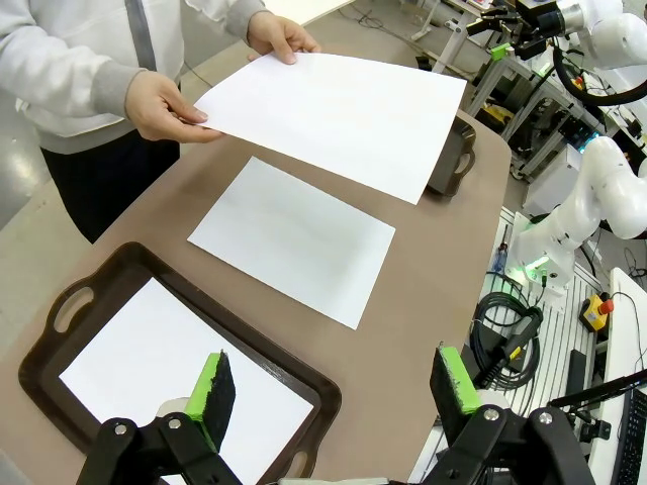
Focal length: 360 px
Query: Quick one: depth of the white sheet at (145, 361)? No need to be exact. Use a full sentence.
Result: The estimated depth of the white sheet at (145, 361) from the camera is 444 mm.
Query: How much length does the paper at (286, 232) have? No need to be exact. Use a full sentence.
Result: Judging from the image, the paper at (286, 232) is about 298 mm long.
